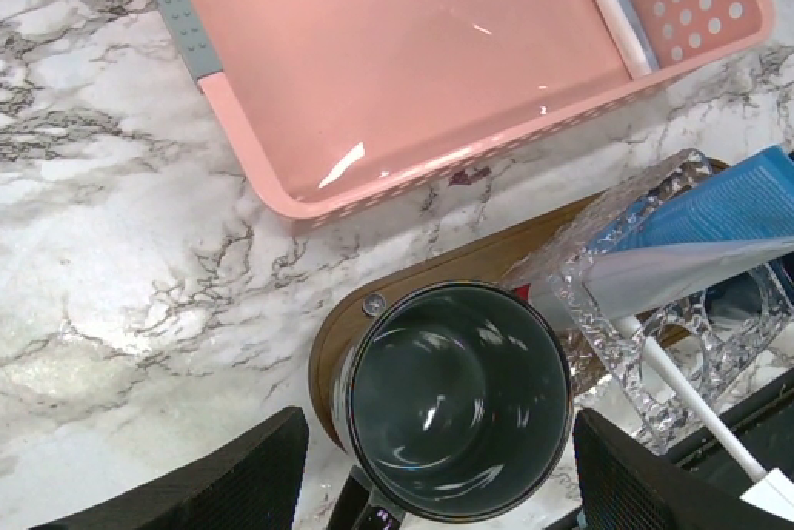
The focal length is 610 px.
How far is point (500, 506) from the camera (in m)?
0.227
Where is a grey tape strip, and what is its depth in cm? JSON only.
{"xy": [176, 6], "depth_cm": 23.1}
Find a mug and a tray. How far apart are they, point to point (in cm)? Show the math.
Mug: pixel (453, 398), depth ≈ 30.6 cm
Tray: pixel (357, 83), depth ≈ 33.2 cm
Offset in the image plane ≈ 17.9 cm
Depth offset = 33.2 − 30.6 = 2.6 cm
Distance = √(offset in the image plane² + depth offset²) = √(17.9² + 2.6²) = 18.1 cm
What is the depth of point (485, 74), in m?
0.358
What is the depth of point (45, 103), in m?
0.284
